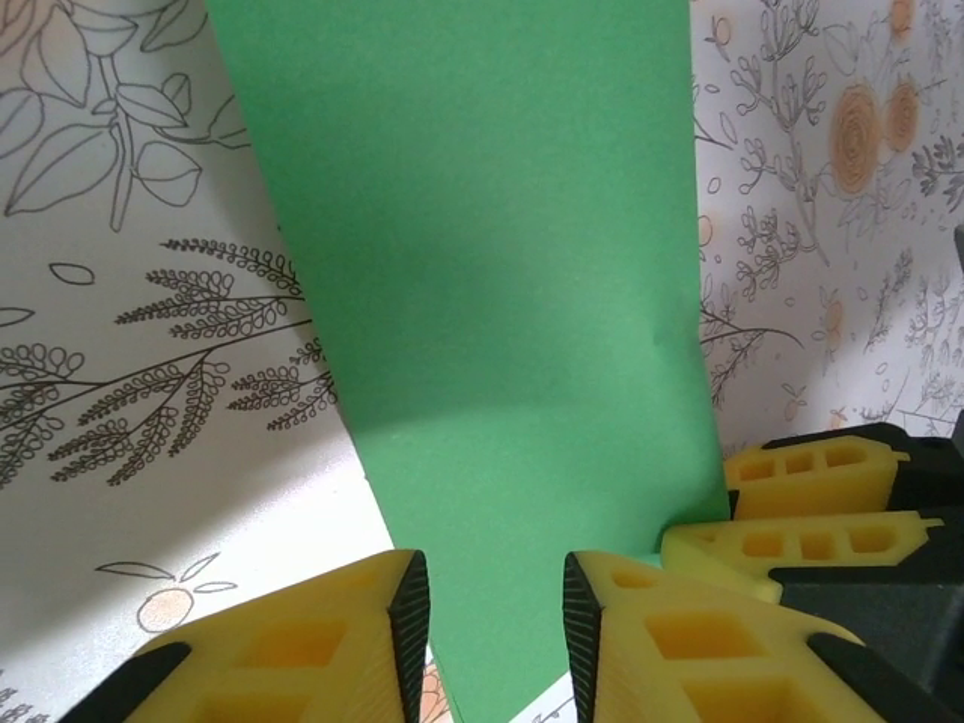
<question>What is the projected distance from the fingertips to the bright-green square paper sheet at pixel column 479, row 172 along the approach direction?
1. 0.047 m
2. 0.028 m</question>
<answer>1. 0.047 m</answer>
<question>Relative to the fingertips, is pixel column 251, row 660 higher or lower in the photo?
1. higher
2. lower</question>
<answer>2. lower</answer>
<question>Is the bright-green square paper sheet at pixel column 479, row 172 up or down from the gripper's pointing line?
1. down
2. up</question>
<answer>2. up</answer>
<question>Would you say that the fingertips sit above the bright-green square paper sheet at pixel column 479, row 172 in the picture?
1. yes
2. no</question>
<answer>2. no</answer>
